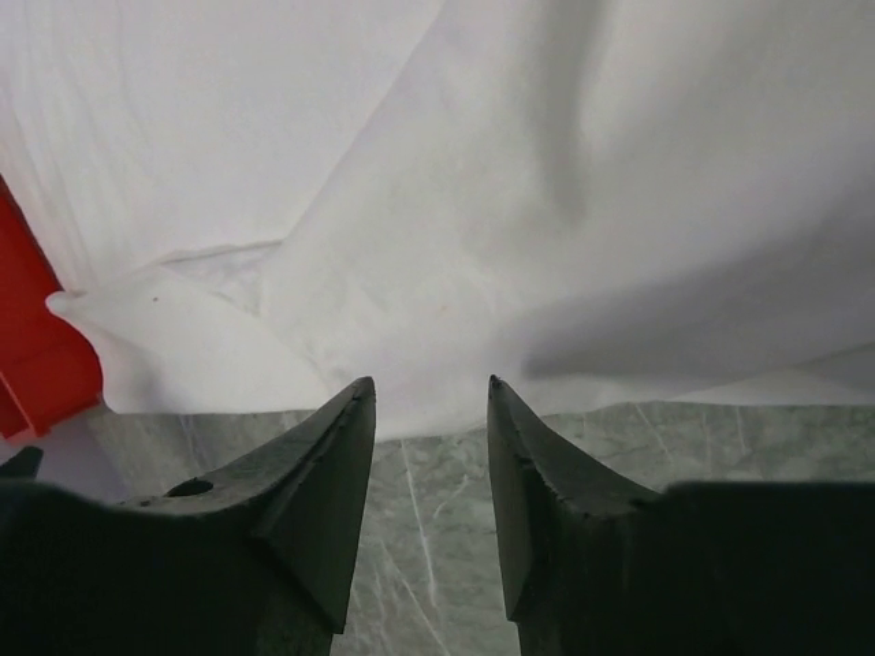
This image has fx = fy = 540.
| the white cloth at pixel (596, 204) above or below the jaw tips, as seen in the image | above |
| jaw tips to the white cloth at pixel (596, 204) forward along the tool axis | 1.8 inches |
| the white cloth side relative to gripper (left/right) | right |
